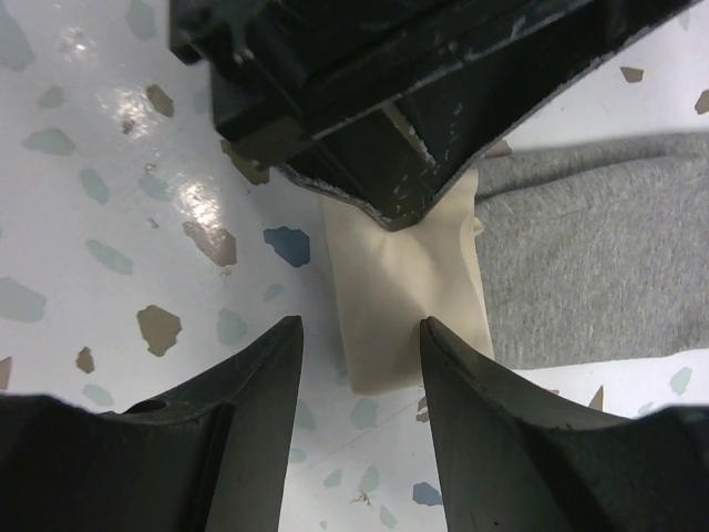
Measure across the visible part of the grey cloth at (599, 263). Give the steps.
Physical size: about 9.0 cm
Edges: (588, 146), (608, 359)
Apparent size = sqrt((608 - 588)^2 + (359 - 146)^2) = 214 px
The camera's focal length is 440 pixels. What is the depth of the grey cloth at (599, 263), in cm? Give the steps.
Distance from the camera = focal length * physical size / apparent size = 440 * 9.0 / 214 = 18.5 cm
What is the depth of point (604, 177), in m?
0.163
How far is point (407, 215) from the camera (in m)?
0.136
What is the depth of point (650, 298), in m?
0.188
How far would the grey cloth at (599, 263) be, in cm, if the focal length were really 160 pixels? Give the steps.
Distance from the camera = focal length * physical size / apparent size = 160 * 9.0 / 214 = 6.7 cm
